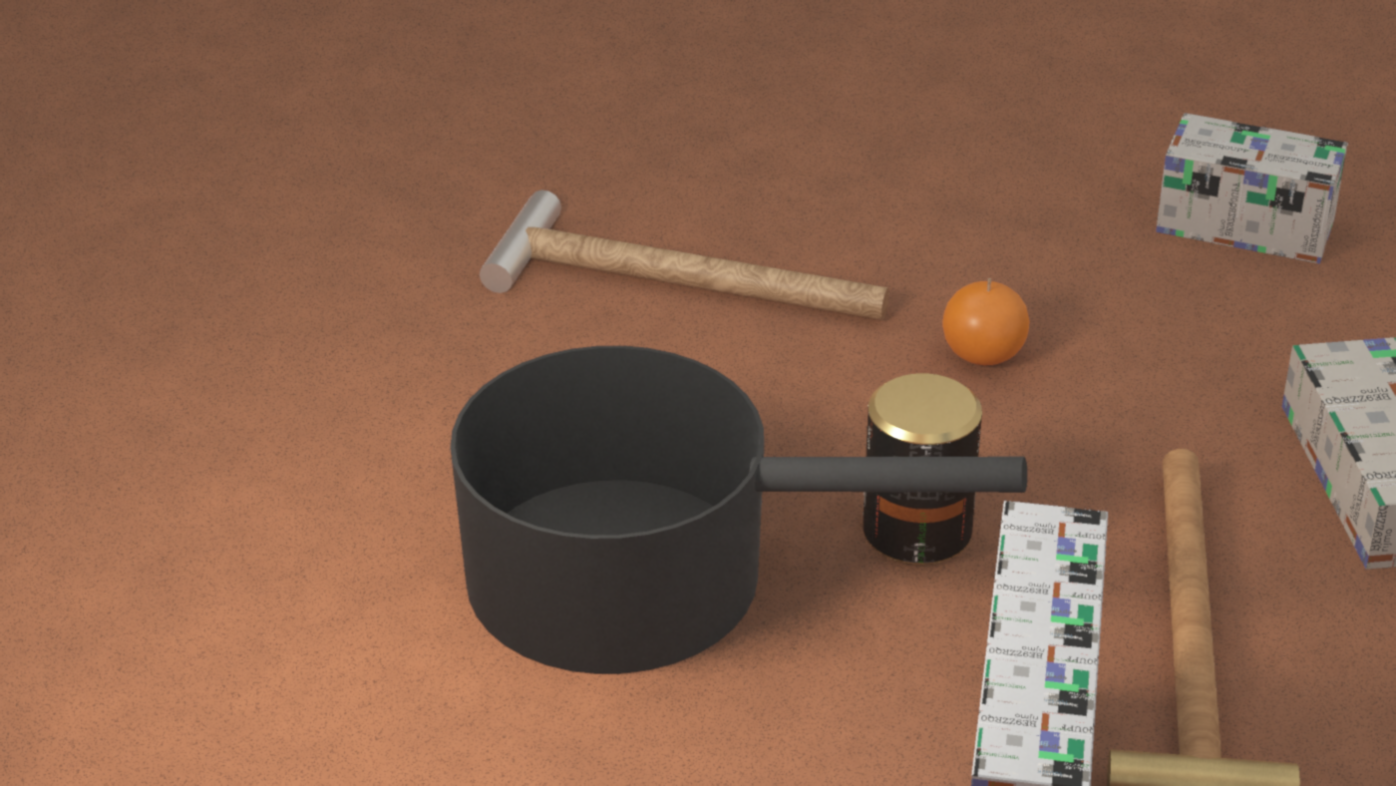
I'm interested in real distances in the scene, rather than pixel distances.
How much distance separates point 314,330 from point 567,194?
265mm

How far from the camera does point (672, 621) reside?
5.091 feet

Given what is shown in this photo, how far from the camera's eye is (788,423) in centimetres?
177.5

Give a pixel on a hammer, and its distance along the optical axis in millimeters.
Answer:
(1192, 659), 1539 millimeters

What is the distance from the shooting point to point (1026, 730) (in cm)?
130.1

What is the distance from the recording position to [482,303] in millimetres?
1897

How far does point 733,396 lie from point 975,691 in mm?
249

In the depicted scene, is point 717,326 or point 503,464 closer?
point 503,464

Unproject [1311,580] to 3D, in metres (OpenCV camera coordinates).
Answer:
(0.406, 0.124, 1.637)

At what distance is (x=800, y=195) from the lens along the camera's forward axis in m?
2.020

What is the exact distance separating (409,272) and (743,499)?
49.2 centimetres

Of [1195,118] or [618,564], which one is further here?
[1195,118]

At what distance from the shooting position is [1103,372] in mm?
1823

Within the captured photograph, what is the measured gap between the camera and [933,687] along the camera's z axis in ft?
5.107

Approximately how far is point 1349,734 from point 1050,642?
0.276m

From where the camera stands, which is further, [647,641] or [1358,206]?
[1358,206]

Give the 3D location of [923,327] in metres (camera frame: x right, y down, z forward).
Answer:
(0.171, -0.049, 1.869)

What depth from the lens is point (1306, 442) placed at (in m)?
1.741

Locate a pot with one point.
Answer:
(631, 476)
